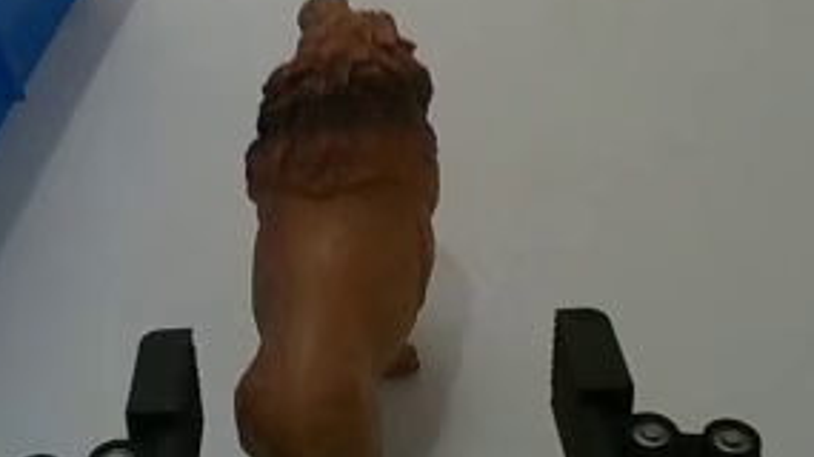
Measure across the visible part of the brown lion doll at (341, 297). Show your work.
Physical size ≈ 2.9 cm
Endpoints: (251, 293), (422, 301)
Size in pixels = sqrt((422 - 251)^2 + (301 - 293)^2) = 171 px
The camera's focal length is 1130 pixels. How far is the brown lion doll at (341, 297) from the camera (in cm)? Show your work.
Depth = focal length * physical size / size in pixels = 1130 * 2.9 / 171 = 19.2 cm
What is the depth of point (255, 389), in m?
0.168
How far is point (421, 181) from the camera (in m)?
0.193
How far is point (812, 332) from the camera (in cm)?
22.7
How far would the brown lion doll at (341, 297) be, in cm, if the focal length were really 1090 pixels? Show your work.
Depth = focal length * physical size / size in pixels = 1090 * 2.9 / 171 = 18.5 cm
